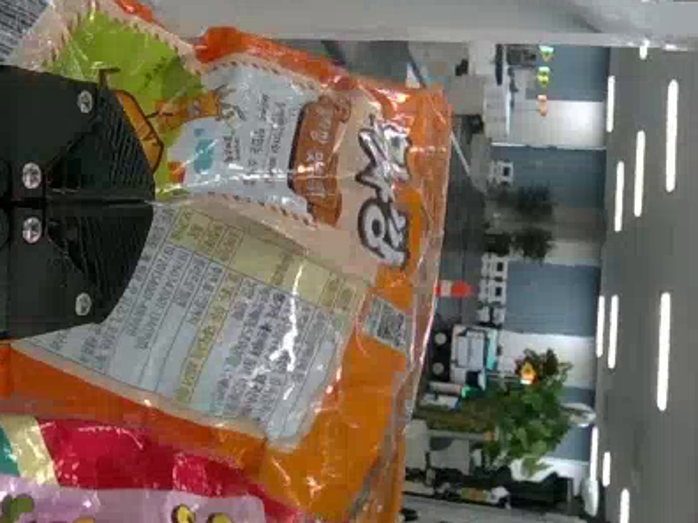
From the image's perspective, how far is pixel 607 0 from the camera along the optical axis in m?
0.240

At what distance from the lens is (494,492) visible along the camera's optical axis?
3720 millimetres

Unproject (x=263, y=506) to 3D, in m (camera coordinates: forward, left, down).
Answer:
(0.302, 0.035, 0.102)

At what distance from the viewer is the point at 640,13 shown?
9.91 inches

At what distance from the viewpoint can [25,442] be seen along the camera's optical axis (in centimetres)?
27.9

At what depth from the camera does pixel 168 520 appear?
0.939 ft

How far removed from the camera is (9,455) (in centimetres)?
27.2

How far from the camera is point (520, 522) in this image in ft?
11.845

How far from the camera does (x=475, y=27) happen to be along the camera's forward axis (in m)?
0.278

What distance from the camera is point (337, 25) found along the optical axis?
28.9 centimetres
